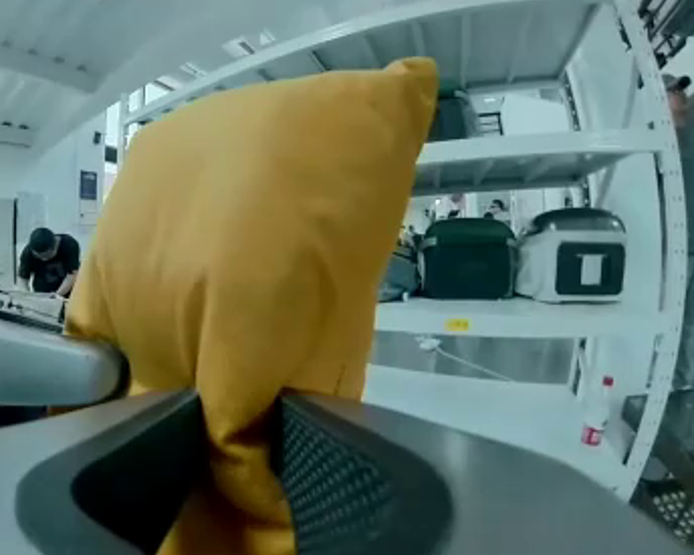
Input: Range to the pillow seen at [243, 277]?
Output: 9.1 cm
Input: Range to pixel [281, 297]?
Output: 9.5 cm
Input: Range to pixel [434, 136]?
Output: 81.6 cm
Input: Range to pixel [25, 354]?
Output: 6.7 cm
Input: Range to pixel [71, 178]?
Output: 288.3 cm
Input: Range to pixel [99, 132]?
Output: 317.7 cm
